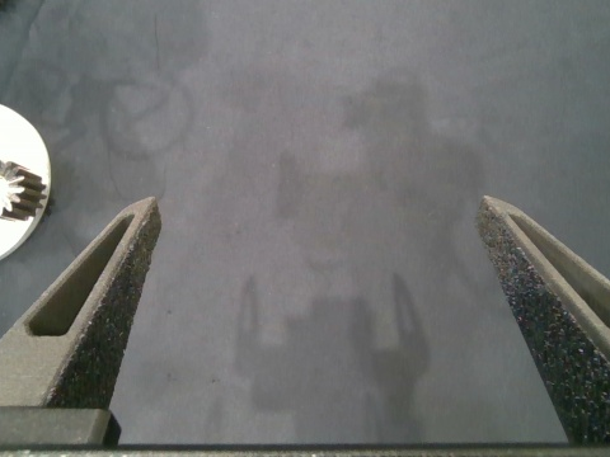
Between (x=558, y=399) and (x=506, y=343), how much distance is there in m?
0.213

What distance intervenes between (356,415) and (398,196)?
154 mm

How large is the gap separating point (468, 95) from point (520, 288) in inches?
9.65

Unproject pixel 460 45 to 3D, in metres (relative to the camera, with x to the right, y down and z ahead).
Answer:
(0.117, -0.139, 0.318)

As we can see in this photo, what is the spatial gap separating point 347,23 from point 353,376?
0.870 feet

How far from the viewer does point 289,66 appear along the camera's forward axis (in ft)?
1.054

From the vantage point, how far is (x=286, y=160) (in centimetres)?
30.9

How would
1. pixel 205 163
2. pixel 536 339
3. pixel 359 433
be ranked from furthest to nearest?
1. pixel 205 163
2. pixel 359 433
3. pixel 536 339

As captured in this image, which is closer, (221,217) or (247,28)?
(221,217)

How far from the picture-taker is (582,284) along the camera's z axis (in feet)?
0.305

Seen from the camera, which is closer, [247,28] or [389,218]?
[389,218]

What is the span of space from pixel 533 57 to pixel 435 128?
9.1cm

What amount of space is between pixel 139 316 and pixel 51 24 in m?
0.261

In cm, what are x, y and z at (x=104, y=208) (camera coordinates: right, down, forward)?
(-15.5, -1.5, 30.9)

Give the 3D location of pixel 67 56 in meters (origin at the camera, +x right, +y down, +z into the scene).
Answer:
(-0.199, -0.144, 0.332)

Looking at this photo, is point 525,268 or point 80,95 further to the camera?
point 80,95

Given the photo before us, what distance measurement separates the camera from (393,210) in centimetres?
30.0

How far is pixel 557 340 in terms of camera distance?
0.293 feet

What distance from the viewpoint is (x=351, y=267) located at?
0.967 feet

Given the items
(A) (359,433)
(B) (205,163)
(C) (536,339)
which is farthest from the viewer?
(B) (205,163)

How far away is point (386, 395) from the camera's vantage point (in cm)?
28.0

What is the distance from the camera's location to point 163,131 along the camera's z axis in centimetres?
31.7

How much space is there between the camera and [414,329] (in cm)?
28.6
